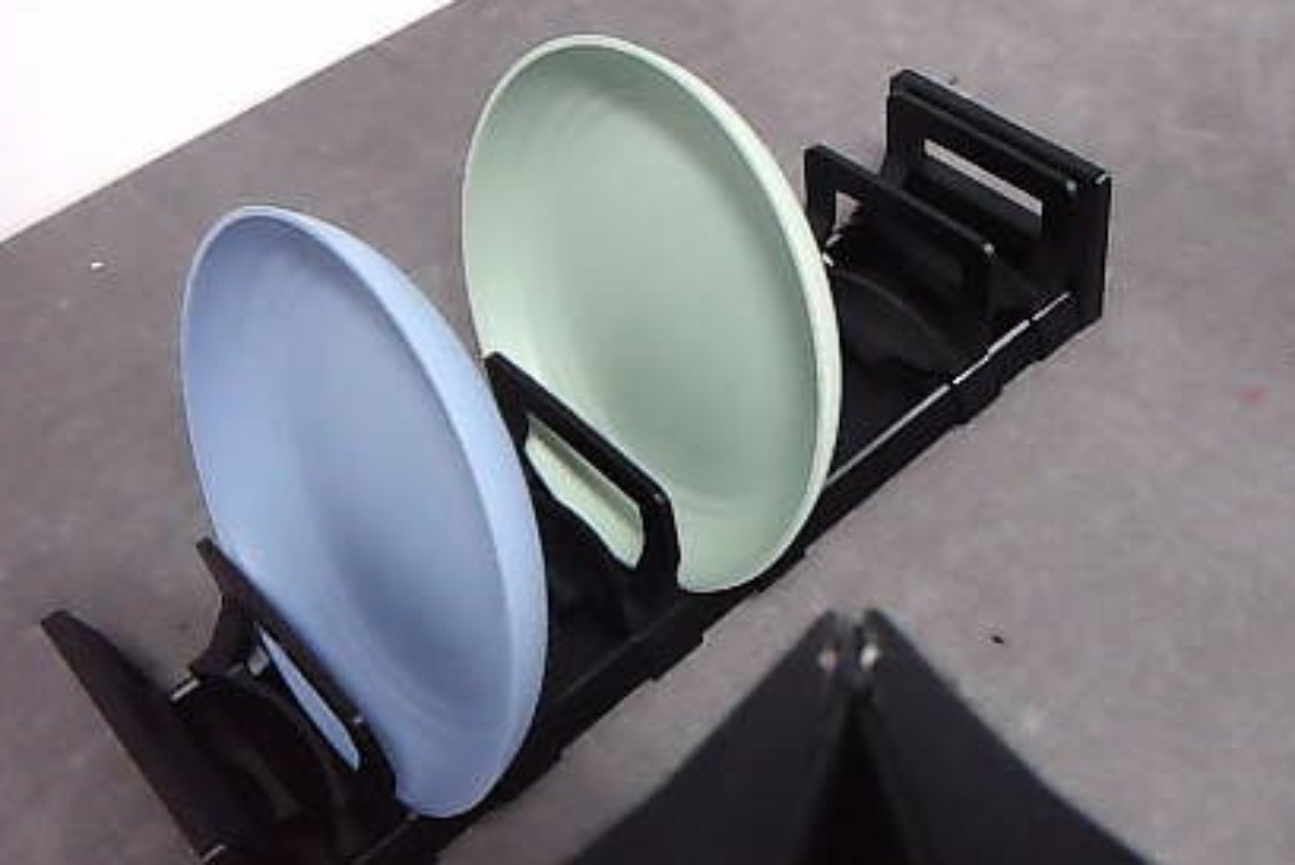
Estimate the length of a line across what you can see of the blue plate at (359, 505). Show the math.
Actual size ≈ 19.2 cm
Edge pixels: (241, 213), (492, 788)
Size in the image = √((492 − 241)² + (788 − 213)²) = 627 px
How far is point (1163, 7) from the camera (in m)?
0.786
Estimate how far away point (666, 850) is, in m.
0.087
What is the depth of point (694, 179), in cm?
49.3
